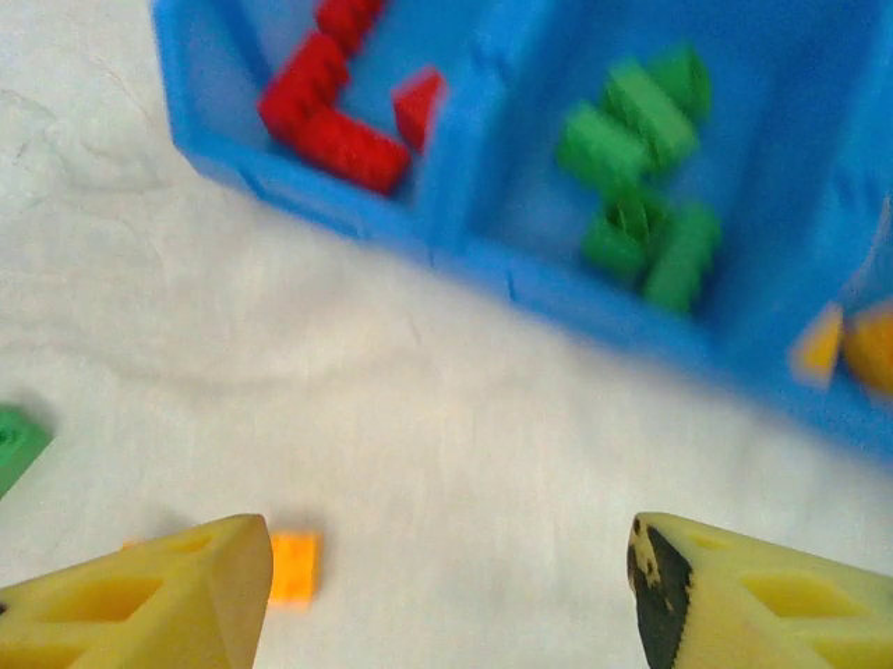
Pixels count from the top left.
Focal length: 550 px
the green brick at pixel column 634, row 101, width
2.8 cm.
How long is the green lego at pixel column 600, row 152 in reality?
5.1 cm.
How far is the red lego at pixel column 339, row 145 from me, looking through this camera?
31.3 cm.
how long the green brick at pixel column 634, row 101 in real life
6.5 cm.
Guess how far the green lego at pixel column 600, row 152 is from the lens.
30.1 cm.
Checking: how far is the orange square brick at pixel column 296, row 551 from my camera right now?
26.6 cm.
